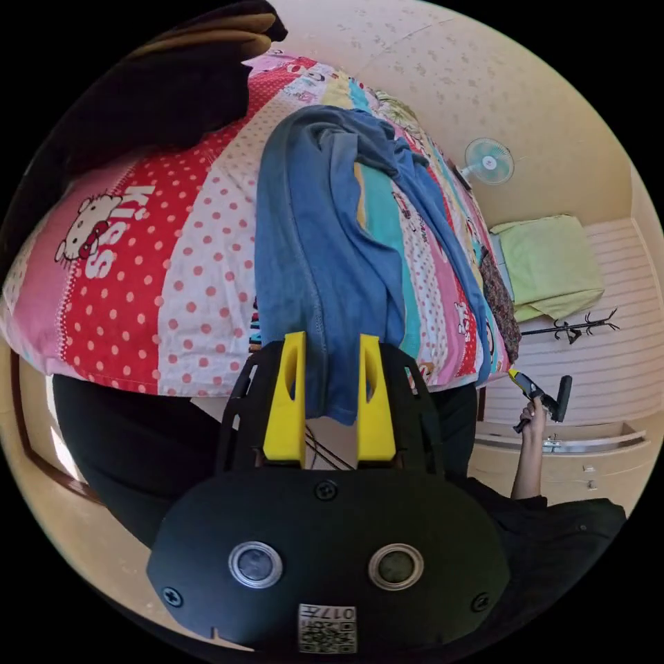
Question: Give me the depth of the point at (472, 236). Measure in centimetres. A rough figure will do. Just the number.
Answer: 71

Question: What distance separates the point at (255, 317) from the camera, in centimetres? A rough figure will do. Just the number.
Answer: 18

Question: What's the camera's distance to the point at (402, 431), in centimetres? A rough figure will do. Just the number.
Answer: 7

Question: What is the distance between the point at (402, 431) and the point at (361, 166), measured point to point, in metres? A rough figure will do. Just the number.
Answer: 0.47

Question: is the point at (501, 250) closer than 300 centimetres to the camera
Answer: Yes.

